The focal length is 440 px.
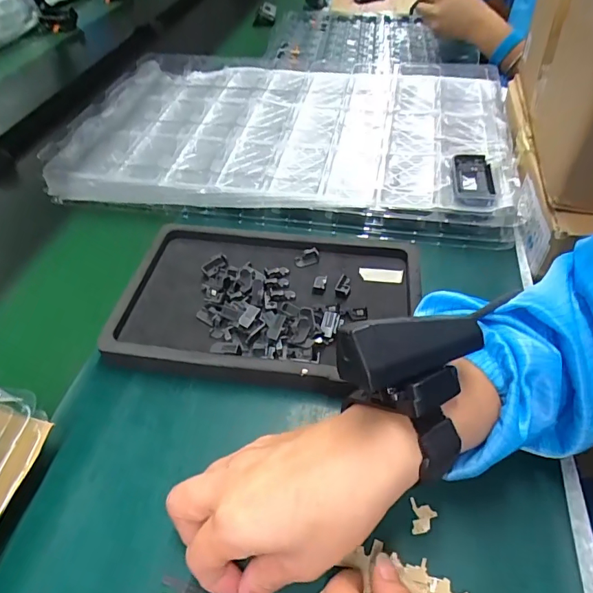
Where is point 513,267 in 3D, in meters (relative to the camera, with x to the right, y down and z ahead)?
(0.216, -0.029, 0.438)

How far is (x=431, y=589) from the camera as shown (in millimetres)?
242

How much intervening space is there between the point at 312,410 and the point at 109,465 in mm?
142

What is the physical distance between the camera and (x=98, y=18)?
3.354 feet

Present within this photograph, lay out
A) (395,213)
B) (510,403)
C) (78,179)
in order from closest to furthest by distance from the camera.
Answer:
(510,403)
(395,213)
(78,179)

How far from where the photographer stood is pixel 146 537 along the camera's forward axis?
0.868 feet

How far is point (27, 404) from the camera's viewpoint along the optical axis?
0.273m

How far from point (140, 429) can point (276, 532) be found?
148mm

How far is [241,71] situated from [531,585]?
62.1cm

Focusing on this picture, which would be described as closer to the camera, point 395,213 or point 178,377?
point 178,377

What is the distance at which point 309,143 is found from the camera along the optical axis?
1.656 feet

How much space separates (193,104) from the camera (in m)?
0.566

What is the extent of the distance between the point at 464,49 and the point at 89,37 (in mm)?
850

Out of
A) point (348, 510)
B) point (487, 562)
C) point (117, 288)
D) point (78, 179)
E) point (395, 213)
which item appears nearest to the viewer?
point (348, 510)

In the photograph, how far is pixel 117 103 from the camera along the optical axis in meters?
0.556

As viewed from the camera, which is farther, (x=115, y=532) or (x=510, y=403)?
(x=115, y=532)

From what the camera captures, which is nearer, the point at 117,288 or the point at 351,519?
the point at 351,519

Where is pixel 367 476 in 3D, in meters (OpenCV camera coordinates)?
(0.033, 0.084, 0.206)

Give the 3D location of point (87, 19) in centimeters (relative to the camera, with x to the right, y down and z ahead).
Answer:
(-47.5, -63.0, 100.3)

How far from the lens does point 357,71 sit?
62.0 centimetres

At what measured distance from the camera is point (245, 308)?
1.174 feet

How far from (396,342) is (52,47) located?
3.919 feet

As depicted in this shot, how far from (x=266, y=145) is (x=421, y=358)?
37.1 centimetres
